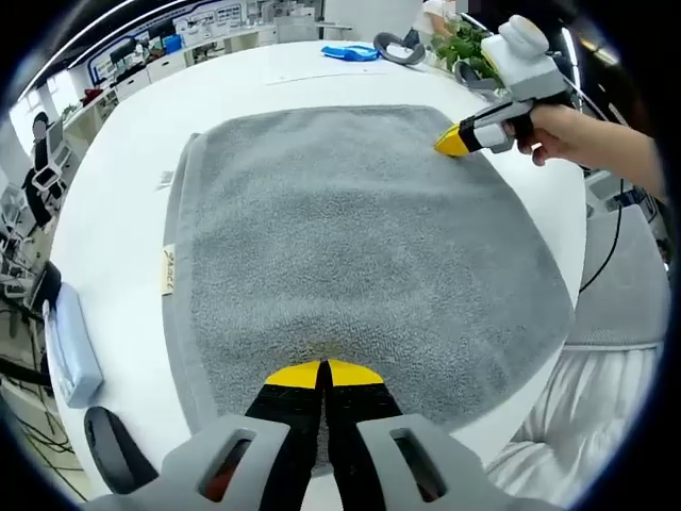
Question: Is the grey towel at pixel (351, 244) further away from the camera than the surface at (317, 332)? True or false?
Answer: true

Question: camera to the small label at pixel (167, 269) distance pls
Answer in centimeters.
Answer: 14.2

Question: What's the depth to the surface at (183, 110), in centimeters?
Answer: 27.4

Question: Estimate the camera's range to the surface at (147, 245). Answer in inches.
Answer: 5.9

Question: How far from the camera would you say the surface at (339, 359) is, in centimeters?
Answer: 11.7

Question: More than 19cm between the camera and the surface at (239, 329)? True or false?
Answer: false

